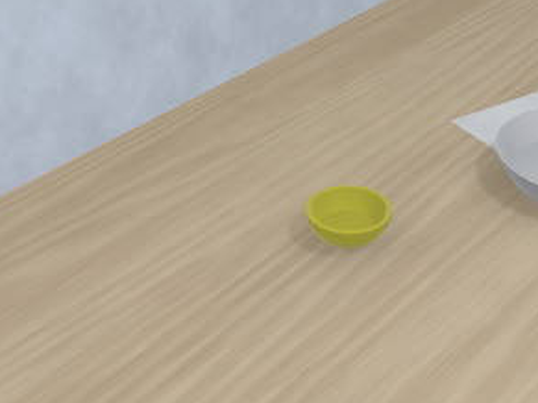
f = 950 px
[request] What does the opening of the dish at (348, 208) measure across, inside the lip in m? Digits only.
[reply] 0.050
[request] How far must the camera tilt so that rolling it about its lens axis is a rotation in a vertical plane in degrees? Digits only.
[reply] 34
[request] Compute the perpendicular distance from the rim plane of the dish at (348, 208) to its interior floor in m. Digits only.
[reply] 0.015
